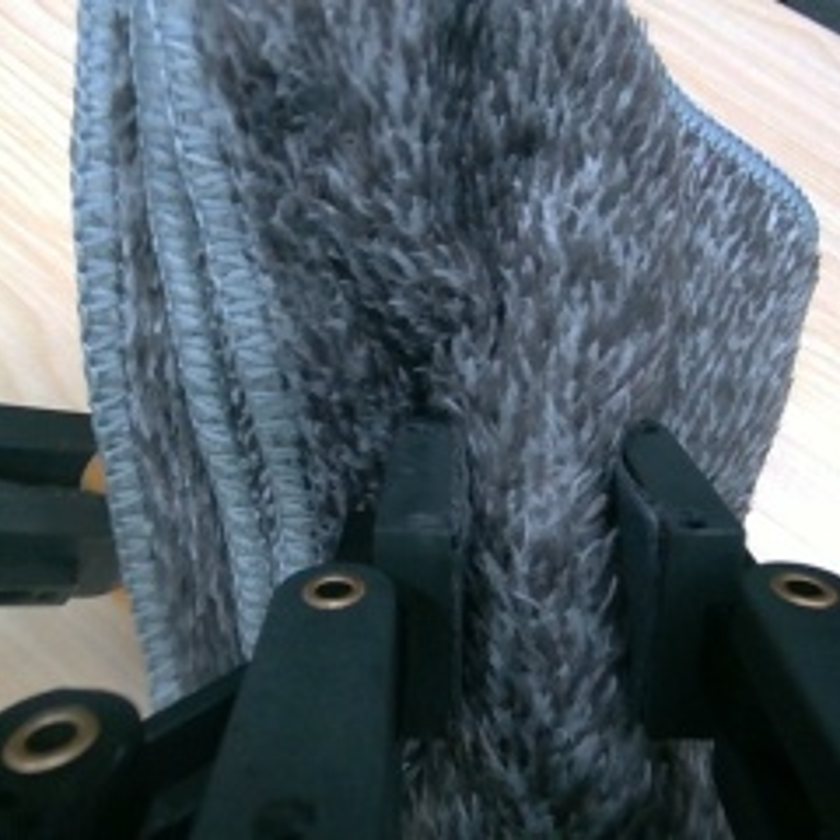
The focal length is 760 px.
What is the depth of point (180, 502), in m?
0.098
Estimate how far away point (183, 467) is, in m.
0.097
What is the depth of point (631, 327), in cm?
8.8
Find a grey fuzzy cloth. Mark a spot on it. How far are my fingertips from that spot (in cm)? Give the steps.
Where the fingertips would meet: pixel (520, 463), depth ≈ 11.2 cm
Grey fuzzy cloth: pixel (453, 225), depth ≈ 8.7 cm
Forward = object depth - fingertip depth = 8.7 - 11.2 = -2.5 cm
Right of the fingertips ≈ -1.0 cm
Down from the fingertips ≈ -2.9 cm
Straight-line distance = √(forward² + right² + down²) = √((-2.5)² + (-1.0)² + (-2.9)²) = 4.0 cm
